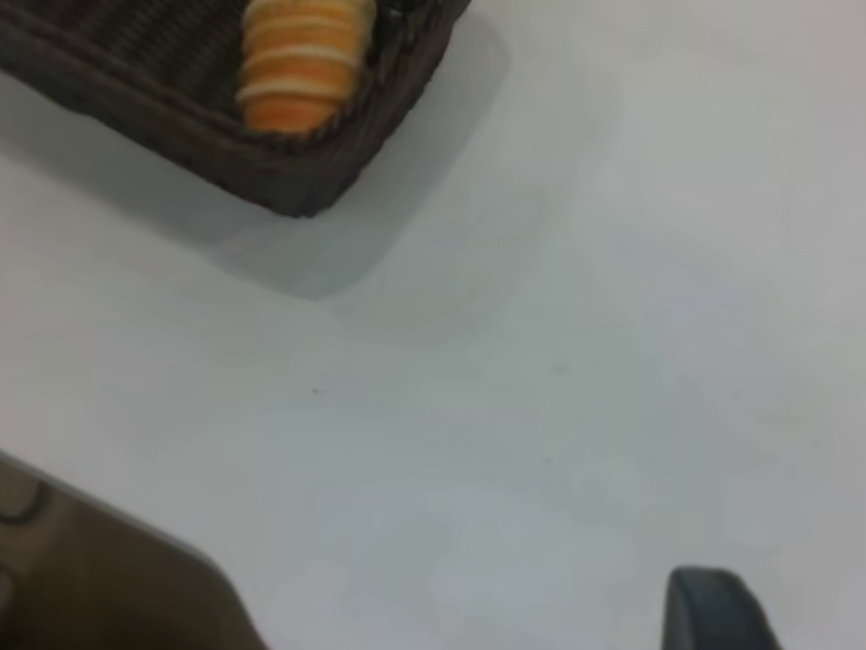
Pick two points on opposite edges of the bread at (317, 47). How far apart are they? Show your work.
Actual span: about 5.5 cm
Edges: (243, 43), (364, 51)
Span in the image = sqrt((364 - 243)^2 + (51 - 43)^2) = 121 px
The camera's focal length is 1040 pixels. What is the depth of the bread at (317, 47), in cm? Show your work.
Depth = focal length * actual span / span in the image = 1040 * 5.5 / 121 = 47.3 cm
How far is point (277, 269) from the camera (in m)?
0.486
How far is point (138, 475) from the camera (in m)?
0.440
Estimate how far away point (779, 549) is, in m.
0.435
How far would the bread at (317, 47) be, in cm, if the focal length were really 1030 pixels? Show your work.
Depth = focal length * actual span / span in the image = 1030 * 5.5 / 121 = 46.8 cm
